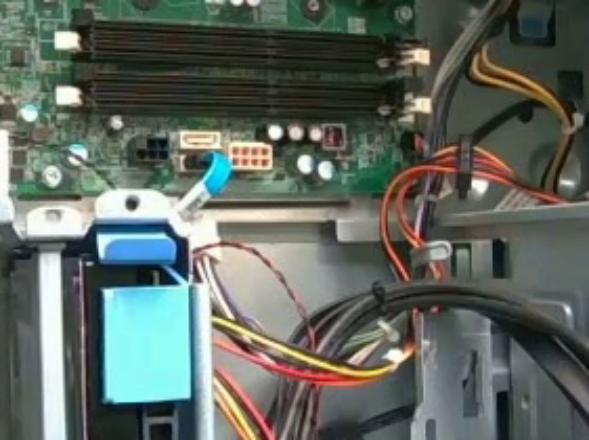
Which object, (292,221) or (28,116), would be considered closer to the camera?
(28,116)

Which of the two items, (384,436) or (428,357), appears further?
(384,436)

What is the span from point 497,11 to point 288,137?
0.11 meters

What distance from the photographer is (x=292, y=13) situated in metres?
0.36

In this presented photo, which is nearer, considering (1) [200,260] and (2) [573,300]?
(2) [573,300]

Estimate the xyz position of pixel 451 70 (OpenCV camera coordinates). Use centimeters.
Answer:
(6.6, -6.4, 37.6)

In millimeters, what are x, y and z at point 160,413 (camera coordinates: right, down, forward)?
(-31, 45, 187)

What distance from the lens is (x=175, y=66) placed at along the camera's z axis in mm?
329

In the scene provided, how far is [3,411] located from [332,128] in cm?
17.7

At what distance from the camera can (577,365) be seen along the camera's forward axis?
11.27 inches

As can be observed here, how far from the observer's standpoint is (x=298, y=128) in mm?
345

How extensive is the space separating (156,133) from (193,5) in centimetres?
5.5

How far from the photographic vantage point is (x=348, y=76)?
363 mm

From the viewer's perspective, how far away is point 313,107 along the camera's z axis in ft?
1.16

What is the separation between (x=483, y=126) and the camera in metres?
0.40

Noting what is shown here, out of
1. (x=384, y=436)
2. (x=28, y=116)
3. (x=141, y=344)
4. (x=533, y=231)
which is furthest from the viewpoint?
(x=384, y=436)

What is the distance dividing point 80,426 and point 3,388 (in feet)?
0.48

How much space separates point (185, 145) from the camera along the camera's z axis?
326mm

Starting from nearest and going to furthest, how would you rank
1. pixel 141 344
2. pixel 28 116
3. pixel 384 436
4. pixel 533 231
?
pixel 141 344 → pixel 28 116 → pixel 533 231 → pixel 384 436

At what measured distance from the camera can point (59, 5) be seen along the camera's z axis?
0.31 m

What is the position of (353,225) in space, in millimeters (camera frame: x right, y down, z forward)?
(24, 2, 368)

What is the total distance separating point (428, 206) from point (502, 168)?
0.107 ft

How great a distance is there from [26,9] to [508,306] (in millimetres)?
207
